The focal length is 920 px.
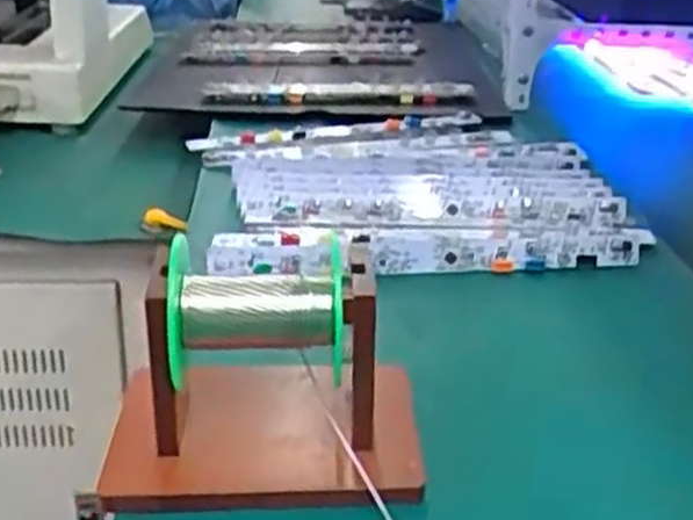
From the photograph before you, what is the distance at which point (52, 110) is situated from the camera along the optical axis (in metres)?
0.969

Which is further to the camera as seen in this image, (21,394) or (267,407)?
(21,394)

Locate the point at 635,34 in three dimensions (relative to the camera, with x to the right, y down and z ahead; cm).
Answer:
(30.0, -23.5, 93.8)

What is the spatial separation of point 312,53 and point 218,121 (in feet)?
0.955

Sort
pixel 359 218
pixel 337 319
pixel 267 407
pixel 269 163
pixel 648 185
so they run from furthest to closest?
1. pixel 648 185
2. pixel 269 163
3. pixel 359 218
4. pixel 267 407
5. pixel 337 319

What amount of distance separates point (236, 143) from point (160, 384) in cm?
44.9

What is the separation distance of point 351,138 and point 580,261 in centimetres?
28.7

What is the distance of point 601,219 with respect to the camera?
2.205 feet

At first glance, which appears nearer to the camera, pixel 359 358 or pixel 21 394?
pixel 359 358

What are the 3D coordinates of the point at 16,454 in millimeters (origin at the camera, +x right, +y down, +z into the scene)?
(-305, 180, 867)

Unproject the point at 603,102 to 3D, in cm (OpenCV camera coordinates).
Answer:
(28.4, -17.4, 100.1)

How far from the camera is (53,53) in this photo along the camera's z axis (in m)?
0.971

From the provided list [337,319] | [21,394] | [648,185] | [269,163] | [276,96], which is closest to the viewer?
[337,319]

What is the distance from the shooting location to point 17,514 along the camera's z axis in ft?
2.910

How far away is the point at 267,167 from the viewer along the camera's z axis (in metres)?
0.750

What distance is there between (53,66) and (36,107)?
1.91 inches

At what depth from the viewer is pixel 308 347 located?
40.5 centimetres

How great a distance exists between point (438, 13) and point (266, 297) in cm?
111.6

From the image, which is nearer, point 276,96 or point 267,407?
point 267,407

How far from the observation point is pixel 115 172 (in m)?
0.882

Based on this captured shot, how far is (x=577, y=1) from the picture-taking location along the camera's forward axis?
45.45 inches

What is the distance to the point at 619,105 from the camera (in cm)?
100.7

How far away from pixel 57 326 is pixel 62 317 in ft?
0.036
